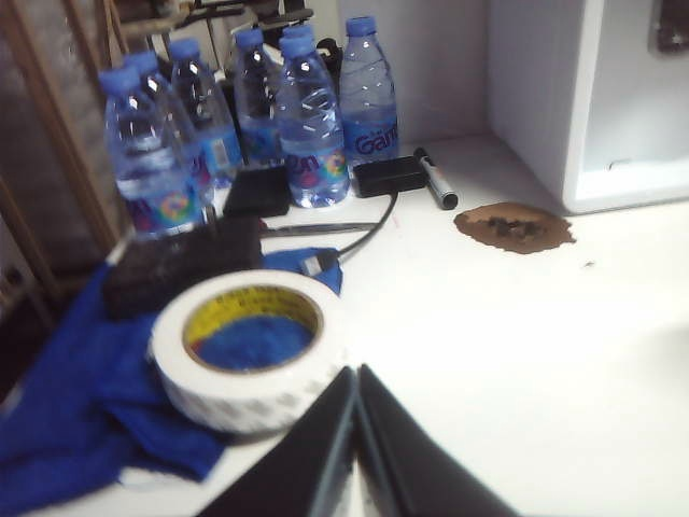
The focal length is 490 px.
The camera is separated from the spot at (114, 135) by 0.435 metres.
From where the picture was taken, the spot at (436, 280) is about 0.390 metres away.
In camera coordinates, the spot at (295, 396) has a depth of 0.260 metres.
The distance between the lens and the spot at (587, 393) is 0.285 metres.
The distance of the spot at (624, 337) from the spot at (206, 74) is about 0.488 metres.
